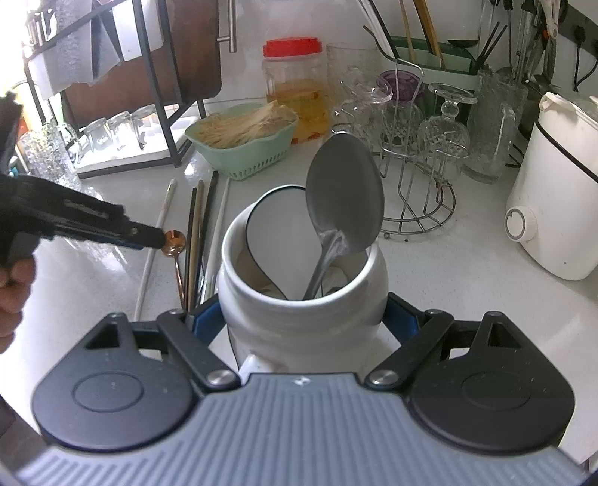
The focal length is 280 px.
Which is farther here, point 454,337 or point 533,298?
point 533,298

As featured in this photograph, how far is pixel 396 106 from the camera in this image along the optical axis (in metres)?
0.271

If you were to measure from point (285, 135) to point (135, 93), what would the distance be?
1.037ft

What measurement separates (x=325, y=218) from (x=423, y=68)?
341mm

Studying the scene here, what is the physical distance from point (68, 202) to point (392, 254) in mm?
278

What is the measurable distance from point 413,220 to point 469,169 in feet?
0.515

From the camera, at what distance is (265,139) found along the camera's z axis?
1.059 feet

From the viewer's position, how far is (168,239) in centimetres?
28.5

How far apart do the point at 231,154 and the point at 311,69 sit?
0.624 feet

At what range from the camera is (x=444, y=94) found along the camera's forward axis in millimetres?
255

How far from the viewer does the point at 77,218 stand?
0.134 m

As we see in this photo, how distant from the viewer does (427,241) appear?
276mm

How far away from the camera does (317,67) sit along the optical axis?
373 mm

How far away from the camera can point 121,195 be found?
36.7 centimetres

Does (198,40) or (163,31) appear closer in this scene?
(163,31)

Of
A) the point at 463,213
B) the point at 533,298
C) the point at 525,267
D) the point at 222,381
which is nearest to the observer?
the point at 222,381

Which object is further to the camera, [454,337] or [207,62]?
[207,62]

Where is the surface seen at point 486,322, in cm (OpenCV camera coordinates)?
(5.9, 3.0, 7.2)

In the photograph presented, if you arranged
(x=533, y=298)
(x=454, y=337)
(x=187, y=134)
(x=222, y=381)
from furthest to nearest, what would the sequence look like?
(x=187, y=134), (x=533, y=298), (x=454, y=337), (x=222, y=381)

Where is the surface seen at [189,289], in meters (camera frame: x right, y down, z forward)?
(-0.109, 0.057, 0.245)

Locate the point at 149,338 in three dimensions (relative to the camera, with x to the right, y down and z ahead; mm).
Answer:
(-49, 34, 73)

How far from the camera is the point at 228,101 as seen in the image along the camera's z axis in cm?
49.7

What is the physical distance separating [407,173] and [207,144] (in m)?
0.275
